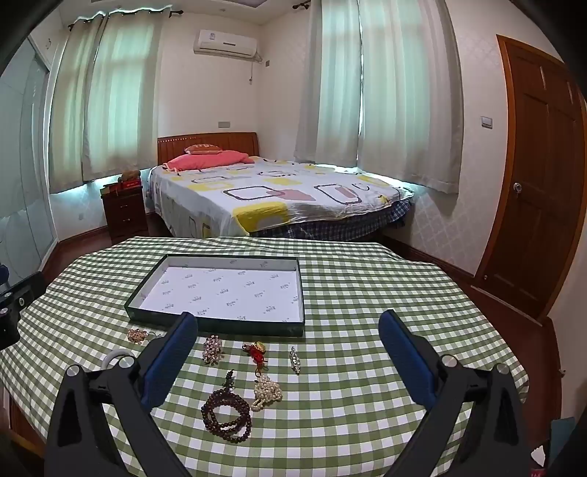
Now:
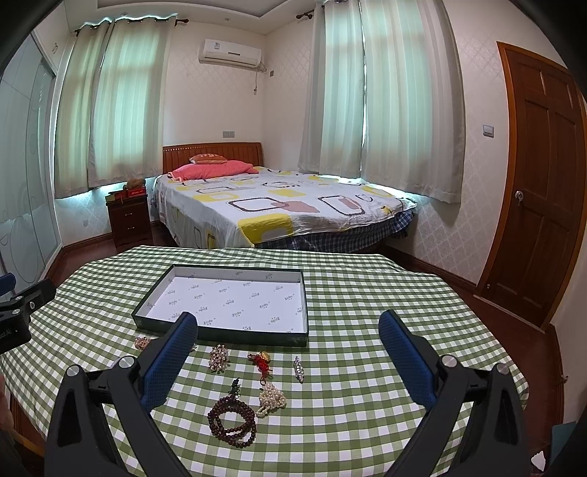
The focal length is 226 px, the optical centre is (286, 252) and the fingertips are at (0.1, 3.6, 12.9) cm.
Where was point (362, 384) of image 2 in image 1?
[360, 375]
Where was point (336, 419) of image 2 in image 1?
[334, 413]
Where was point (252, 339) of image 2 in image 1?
[247, 329]
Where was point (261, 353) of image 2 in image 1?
[256, 344]
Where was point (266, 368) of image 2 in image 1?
[261, 360]
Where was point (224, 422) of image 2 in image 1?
[219, 416]
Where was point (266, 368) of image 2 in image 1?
[261, 359]
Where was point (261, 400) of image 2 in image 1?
[256, 393]
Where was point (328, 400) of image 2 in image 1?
[326, 393]
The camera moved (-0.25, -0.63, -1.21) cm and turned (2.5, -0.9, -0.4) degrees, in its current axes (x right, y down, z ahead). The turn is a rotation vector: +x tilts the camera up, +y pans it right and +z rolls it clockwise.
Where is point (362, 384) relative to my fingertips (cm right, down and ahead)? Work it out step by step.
In image 1: (360, 375)
Lens distortion: too large to triangulate
Depth by eye ≈ 28.1 cm
Right of the camera ≈ 11.5 cm
Down from the camera ≈ 19.8 cm
From the fingertips = (right, down, depth) − fingertips = (11.5, 19.8, 28.1) − (0.1, 3.6, 12.9) = (11.4, 16.2, 15.2) cm
Between the fingers? no
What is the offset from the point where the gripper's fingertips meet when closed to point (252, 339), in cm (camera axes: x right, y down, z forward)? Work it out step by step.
In image 1: (247, 329)
Lens distortion: small
Without the rotation = (247, 329) rotated by (-2.5, 0.9, 0.4) degrees = (249, 340)
Parallax in x = 249 − 252 = -3 px, too small to triangulate
Depth by eye ≈ 34.7 cm
Right of the camera ≈ -5.5 cm
Down from the camera ≈ 14.3 cm
From the fingertips = (right, down, depth) − fingertips = (-5.5, 14.3, 34.7) − (0.1, 3.6, 12.9) = (-5.6, 10.7, 21.8) cm
Between the fingers? no
